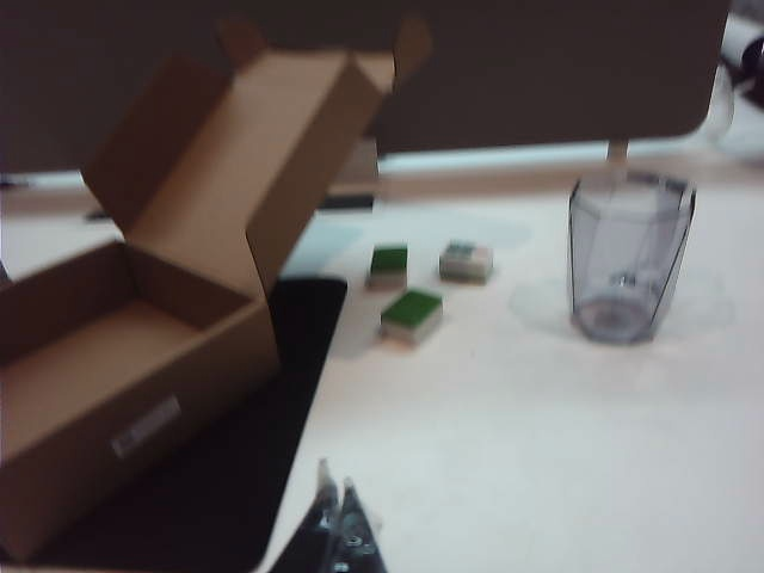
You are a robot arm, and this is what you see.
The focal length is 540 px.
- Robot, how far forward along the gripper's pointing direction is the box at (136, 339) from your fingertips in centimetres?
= 29.3
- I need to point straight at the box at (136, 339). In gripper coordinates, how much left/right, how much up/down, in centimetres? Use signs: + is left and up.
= (20.5, -19.2)
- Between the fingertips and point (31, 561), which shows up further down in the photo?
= point (31, 561)
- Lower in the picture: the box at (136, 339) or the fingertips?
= the fingertips
